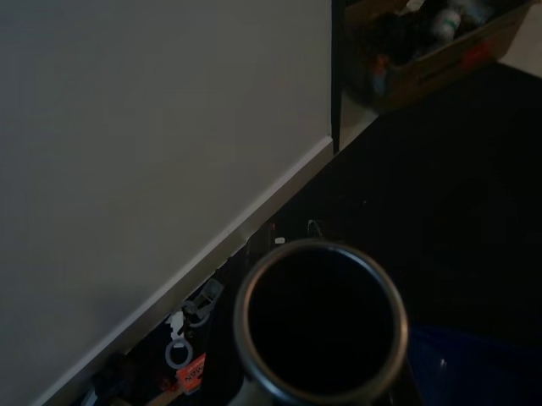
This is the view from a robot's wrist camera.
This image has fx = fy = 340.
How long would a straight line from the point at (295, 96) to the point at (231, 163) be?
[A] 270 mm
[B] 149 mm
[B] 149 mm

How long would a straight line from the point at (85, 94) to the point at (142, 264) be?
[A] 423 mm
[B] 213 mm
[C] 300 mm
[C] 300 mm

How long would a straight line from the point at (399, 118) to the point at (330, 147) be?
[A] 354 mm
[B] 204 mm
[B] 204 mm

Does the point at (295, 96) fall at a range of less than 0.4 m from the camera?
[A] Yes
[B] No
[B] No

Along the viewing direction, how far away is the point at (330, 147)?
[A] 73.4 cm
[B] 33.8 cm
[A] 73.4 cm

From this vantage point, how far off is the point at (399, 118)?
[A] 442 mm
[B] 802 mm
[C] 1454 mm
[B] 802 mm

